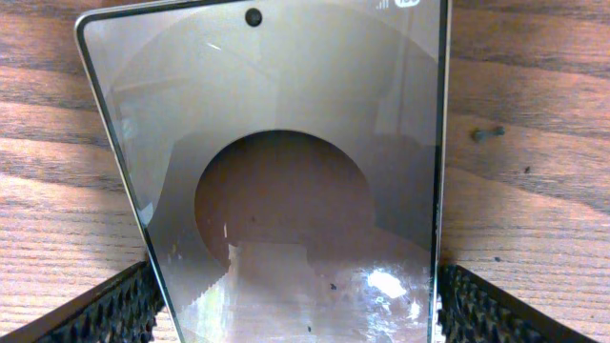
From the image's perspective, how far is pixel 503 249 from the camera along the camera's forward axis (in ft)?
0.304

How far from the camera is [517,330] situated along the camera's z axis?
0.067 meters

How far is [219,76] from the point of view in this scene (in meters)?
0.076

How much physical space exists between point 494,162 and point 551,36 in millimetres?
32

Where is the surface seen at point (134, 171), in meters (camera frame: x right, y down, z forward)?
(-0.048, 0.000, 0.085)

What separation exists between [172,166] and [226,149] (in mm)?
16

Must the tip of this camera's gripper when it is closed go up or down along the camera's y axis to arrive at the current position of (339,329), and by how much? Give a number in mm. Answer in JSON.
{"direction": "down", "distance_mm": 19}

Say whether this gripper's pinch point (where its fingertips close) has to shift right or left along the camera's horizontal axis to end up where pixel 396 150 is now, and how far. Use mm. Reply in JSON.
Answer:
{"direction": "right", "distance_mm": 25}

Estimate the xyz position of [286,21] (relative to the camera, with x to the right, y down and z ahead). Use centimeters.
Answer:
(-0.5, -3.5, 7.1)

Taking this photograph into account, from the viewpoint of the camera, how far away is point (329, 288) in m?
0.098

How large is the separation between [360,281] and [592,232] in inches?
2.74

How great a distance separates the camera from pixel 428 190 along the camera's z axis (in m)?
0.087

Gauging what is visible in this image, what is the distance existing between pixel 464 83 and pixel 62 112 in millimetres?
104

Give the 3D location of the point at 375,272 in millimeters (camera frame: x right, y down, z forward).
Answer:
(21, 31, 96)

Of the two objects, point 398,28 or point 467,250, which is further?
point 467,250

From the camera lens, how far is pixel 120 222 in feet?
0.300

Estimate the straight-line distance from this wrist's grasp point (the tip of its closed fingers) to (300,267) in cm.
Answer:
0.4

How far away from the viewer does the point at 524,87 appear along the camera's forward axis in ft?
0.251

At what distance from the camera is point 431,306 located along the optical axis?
101 mm

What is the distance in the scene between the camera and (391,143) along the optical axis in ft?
0.268

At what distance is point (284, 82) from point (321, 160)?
2.2cm

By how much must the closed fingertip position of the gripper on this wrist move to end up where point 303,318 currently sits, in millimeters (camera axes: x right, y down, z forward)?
(0, 16, 8)

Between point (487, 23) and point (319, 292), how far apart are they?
0.087m
